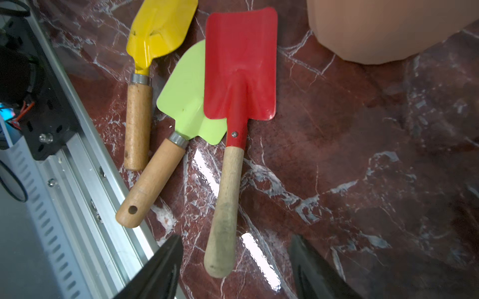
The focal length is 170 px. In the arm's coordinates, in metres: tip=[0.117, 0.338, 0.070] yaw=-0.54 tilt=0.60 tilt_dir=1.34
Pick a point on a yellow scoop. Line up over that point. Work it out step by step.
Yellow scoop: pixel (163, 18)
Spot straight below the gripper: (250, 213)
Gap right in the image ≈ -0.082 m
Gap up in the image ≈ 0.176 m
Image right, in the arm's axes = (cos(yaw), sin(yaw)) = (cos(-0.54), sin(-0.54)) = (0.858, -0.514)
Image up, in the arm's axes = (-sin(yaw), cos(yaw)) = (0.514, 0.858)
Move = gap right · image right + gap up · image up = -0.082 · (0.858, -0.514) + 0.176 · (0.514, 0.858) = (0.020, 0.193) m
Target = tip + move = (0.117, 0.338) + (0.020, 0.193) = (0.137, 0.531) m
Length of the move = √(0.020² + 0.193²) = 0.194 m
Lined up already (within 0.02 m)? 0.194 ≥ 0.02, so no
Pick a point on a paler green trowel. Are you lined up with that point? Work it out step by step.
Paler green trowel: pixel (180, 99)
Spot straight below the gripper: (250, 213)
Gap right in the image ≈ -0.068 m
Gap up in the image ≈ 0.102 m
Image right, in the arm's axes = (cos(yaw), sin(yaw)) = (cos(-0.54), sin(-0.54)) = (0.858, -0.514)
Image up, in the arm's axes = (-sin(yaw), cos(yaw)) = (0.514, 0.858)
Move = gap right · image right + gap up · image up = -0.068 · (0.858, -0.514) + 0.102 · (0.514, 0.858) = (-0.006, 0.122) m
Target = tip + move = (0.117, 0.338) + (-0.006, 0.122) = (0.111, 0.460) m
Length of the move = √((-0.006)² + 0.122²) = 0.122 m
Lined up (within 0.02 m)? 0.122 ≥ 0.02, so no
